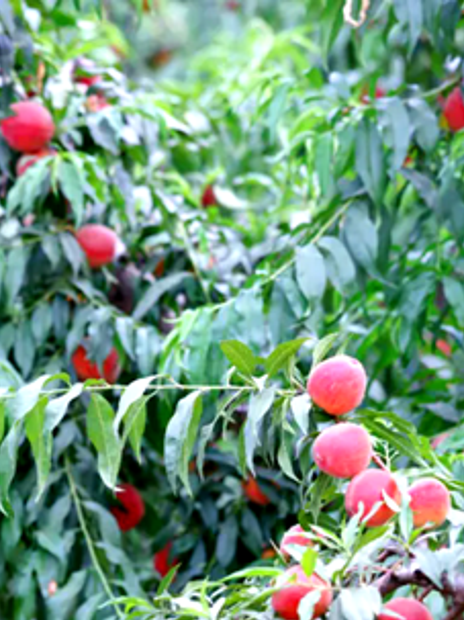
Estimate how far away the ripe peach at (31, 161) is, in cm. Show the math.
Edge pixels: (16, 173), (51, 149)
Real span ≈ 5.8 cm
Span in pixels = √((51 − 16)² + (173 − 149)²) = 42 px
Focal length ≈ 4020 px
Distance = focal length × real span ÷ span in pixels = 4020 × 5.8 ÷ 42 = 555.1 cm
